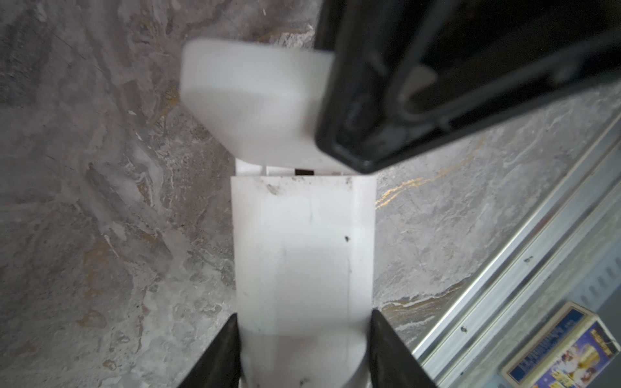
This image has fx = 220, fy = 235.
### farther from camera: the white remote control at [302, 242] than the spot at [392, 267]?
No.

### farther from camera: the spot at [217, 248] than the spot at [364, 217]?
Yes.

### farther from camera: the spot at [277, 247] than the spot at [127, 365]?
No.

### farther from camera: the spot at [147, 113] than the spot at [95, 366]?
No.

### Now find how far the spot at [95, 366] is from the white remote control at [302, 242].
7 inches.

